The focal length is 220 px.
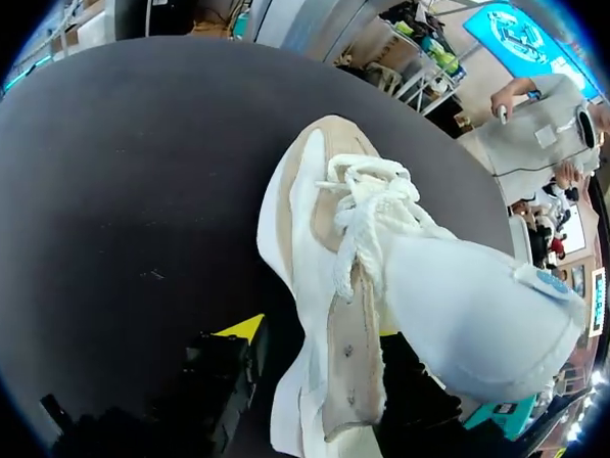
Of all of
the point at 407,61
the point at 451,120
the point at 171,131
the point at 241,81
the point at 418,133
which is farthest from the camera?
the point at 451,120

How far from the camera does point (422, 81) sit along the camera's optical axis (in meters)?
1.33

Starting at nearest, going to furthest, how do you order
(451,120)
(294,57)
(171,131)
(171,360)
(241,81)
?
(171,360), (171,131), (241,81), (294,57), (451,120)

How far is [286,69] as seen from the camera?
242 mm

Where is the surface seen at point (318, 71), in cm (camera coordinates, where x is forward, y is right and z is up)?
(26.7, 2.0, 24.3)

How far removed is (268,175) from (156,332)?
15.6 centimetres

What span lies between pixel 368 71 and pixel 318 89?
5.541 ft

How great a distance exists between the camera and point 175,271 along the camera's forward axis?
0.13 metres

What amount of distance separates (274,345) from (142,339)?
10.1cm

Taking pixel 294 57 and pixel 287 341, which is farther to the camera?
pixel 294 57

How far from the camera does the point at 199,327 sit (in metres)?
0.13

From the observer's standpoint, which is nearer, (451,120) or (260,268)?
(260,268)

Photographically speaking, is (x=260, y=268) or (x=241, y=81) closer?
(x=260, y=268)

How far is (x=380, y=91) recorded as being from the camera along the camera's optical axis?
323 mm

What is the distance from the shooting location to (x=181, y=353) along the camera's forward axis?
0.12 m

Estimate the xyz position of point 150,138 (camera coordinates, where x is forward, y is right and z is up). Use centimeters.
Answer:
(14.6, -13.9, 8.3)

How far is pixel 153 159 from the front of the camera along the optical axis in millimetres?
144

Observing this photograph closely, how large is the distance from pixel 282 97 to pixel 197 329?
24.7 cm

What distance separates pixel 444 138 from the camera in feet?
1.28

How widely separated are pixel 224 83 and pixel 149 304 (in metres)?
0.23

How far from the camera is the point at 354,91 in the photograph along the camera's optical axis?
0.28 meters

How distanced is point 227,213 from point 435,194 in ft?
0.96

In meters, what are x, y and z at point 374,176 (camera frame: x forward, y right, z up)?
(0.101, 0.034, 0.026)
